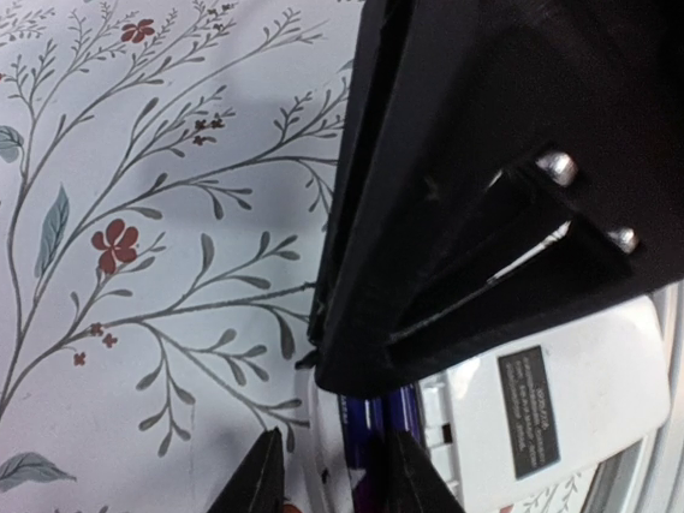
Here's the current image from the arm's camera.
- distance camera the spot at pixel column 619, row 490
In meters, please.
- 0.125 m from the camera.
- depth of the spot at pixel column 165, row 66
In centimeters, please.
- 12.7 cm or so.
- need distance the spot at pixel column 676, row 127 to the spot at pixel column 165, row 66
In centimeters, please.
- They're about 14.8 cm apart.
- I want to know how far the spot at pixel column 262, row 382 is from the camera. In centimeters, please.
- Roughly 10.6 cm.
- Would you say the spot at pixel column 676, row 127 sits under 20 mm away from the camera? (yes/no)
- no
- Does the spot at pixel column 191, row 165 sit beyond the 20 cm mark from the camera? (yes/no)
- no
